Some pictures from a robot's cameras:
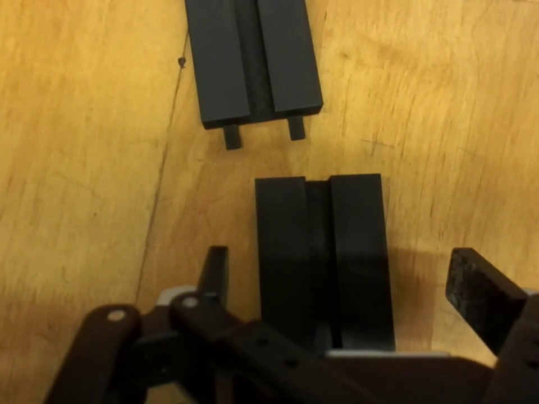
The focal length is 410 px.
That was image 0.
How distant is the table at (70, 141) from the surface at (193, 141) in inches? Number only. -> 2.6
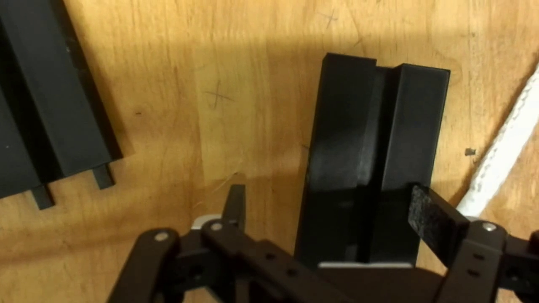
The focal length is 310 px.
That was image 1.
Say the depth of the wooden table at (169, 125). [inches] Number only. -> 6.7
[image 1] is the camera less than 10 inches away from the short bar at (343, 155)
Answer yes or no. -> Yes
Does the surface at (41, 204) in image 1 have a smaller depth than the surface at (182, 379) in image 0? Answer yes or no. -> No
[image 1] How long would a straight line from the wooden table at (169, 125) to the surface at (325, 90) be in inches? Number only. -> 3.4
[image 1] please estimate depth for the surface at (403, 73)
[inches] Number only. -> 6.0
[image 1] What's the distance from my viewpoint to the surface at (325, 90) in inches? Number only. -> 6.1
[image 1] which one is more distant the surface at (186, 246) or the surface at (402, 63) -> surface at (402, 63)
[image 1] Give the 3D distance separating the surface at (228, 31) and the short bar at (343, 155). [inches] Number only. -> 3.6
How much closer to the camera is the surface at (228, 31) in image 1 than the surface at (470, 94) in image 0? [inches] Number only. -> 2.6
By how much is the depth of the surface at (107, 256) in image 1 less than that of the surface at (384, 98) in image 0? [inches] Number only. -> 2.1
